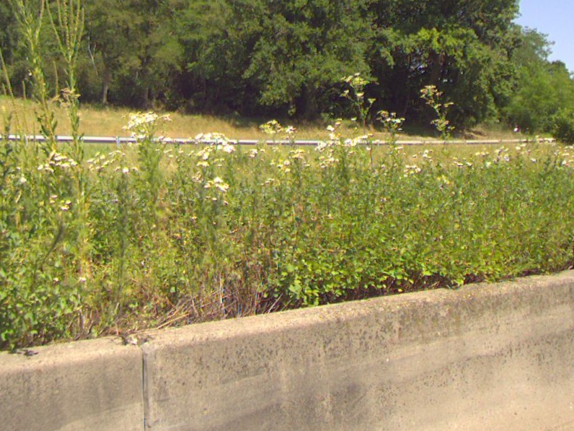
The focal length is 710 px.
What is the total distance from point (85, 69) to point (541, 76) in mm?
46130

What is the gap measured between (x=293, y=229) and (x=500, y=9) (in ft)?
231

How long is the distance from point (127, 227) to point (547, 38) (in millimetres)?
86875

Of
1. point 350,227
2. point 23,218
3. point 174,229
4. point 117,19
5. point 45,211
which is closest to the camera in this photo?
point 45,211

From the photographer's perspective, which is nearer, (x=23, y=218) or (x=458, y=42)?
(x=23, y=218)

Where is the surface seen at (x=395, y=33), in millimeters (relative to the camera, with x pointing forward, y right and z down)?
(60929, 9053, -14794)

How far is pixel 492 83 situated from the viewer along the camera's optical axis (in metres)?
61.4

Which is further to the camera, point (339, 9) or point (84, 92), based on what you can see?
point (84, 92)

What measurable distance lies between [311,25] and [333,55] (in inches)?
121

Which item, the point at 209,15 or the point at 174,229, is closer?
the point at 174,229

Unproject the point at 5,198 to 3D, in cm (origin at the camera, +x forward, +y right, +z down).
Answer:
(281, -116, -6)

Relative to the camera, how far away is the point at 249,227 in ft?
11.7

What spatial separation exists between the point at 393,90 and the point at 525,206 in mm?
70172

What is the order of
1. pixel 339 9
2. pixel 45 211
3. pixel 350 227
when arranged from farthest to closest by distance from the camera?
pixel 339 9, pixel 350 227, pixel 45 211

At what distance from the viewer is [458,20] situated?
206ft

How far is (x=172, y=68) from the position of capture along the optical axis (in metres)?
73.1

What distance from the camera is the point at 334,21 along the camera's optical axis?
60.5 metres

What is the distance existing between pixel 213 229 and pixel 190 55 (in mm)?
75018

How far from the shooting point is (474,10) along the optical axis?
6797cm

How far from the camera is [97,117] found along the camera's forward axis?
201 feet

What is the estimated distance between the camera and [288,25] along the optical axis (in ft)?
189

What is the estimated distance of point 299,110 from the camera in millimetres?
65986

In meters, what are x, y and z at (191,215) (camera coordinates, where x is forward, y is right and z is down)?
(3.15, -0.42, 0.00)
